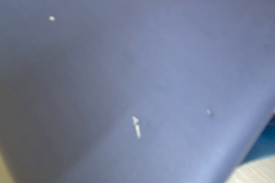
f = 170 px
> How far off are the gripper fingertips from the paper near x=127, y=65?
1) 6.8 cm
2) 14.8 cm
1
